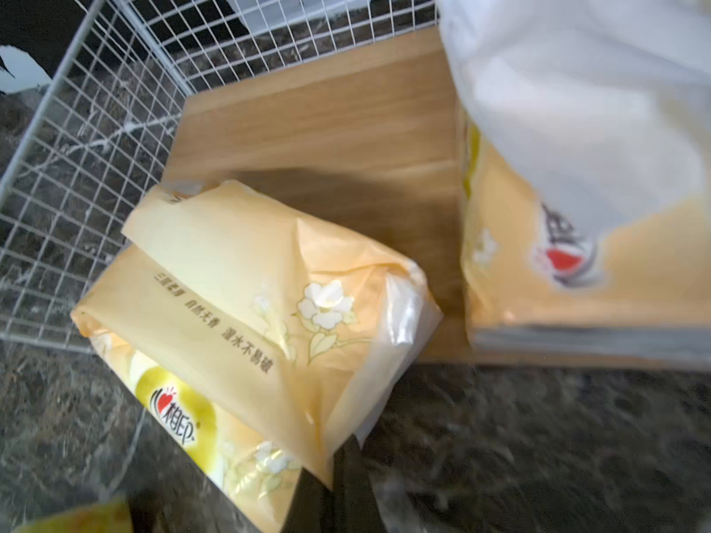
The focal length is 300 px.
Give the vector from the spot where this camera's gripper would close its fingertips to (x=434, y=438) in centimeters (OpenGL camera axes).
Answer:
(4.0, -1.3, -3.2)

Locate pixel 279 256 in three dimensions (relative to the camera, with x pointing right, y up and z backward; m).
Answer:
(-0.025, 0.003, -0.093)

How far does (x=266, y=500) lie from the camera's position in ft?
0.288

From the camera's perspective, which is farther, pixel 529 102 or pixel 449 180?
pixel 449 180

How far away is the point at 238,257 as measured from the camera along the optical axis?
3.84 inches

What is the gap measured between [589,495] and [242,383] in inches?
4.93

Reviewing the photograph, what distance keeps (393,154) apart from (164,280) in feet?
0.410

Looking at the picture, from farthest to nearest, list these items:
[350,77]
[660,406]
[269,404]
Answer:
[350,77] > [660,406] > [269,404]

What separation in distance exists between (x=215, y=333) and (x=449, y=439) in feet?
0.330

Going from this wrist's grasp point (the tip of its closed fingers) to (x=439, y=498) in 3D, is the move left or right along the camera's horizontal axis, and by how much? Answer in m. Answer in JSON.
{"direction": "right", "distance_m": 0.041}

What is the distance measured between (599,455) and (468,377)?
0.047 m

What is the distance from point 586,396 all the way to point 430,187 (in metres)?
0.102

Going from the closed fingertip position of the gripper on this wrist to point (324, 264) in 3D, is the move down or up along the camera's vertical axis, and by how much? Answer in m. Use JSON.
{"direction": "up", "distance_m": 0.053}

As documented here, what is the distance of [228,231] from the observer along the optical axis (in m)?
0.102

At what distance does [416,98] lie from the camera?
0.577 ft

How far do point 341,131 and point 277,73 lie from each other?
82 mm

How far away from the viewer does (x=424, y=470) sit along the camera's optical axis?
122mm

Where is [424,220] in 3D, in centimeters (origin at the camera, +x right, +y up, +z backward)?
(3.2, 2.0, -14.6)

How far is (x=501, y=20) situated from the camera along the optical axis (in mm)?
92

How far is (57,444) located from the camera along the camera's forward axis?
0.163m

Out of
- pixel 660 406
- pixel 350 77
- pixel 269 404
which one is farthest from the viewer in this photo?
pixel 350 77

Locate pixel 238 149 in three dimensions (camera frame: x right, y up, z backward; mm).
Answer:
(-80, 73, -196)

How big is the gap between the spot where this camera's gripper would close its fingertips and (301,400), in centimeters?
2.6

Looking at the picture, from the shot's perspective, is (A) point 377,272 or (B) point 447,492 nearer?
(A) point 377,272

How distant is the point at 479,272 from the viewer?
0.285 feet

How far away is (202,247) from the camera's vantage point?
10.4 cm

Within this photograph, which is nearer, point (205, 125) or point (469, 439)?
point (469, 439)
